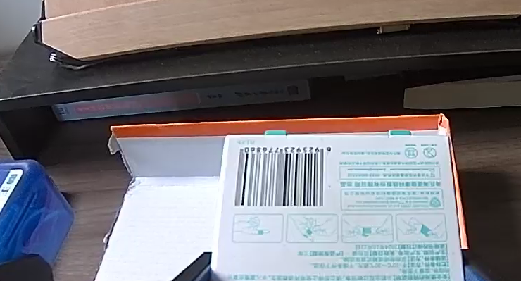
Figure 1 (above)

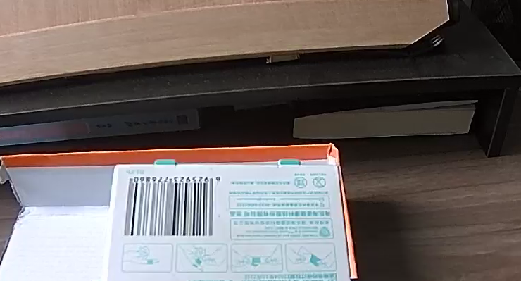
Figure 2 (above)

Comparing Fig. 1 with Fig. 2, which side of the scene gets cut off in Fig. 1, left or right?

right

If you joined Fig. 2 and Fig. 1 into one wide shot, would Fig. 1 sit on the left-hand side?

yes

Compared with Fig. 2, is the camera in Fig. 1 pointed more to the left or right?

left

